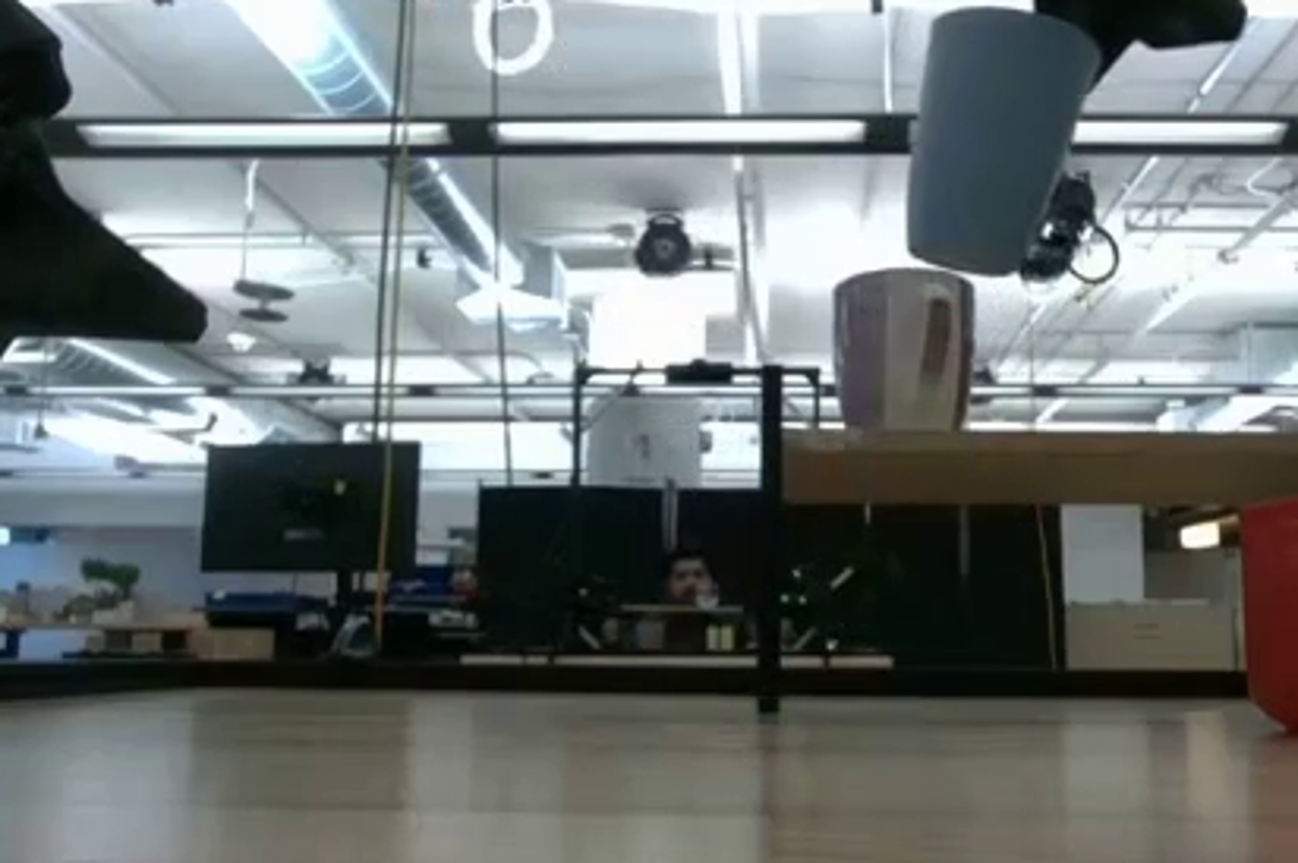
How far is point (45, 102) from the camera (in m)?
0.408
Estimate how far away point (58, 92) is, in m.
0.409
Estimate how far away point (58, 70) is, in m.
0.399
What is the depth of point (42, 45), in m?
0.383
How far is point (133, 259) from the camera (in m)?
0.376
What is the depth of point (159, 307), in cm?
38.0
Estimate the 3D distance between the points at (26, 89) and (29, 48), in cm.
2.2
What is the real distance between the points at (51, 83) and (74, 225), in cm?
8.4
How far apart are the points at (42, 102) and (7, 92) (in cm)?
2.1
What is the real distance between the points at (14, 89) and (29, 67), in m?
0.011
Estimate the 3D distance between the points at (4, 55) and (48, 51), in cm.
2.0
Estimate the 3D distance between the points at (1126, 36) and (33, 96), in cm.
46.9
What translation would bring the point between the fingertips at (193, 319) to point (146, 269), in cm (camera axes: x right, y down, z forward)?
-0.7, -1.5, -1.8
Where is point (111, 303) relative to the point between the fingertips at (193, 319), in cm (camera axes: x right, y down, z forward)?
-1.5, 0.0, -2.5
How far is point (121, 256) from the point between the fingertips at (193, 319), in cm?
3.2
